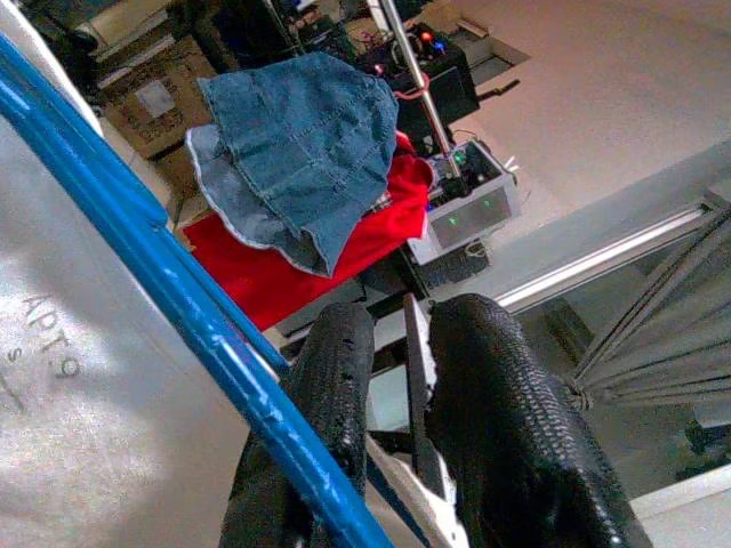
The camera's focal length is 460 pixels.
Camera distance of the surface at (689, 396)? 126.9 centimetres
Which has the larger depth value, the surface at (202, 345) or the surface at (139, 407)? the surface at (139, 407)
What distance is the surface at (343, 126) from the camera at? 86.7 centimetres
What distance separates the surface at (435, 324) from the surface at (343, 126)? 82.6 centimetres
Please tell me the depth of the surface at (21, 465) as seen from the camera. 11.7 centimetres
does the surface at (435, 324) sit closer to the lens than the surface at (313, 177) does yes
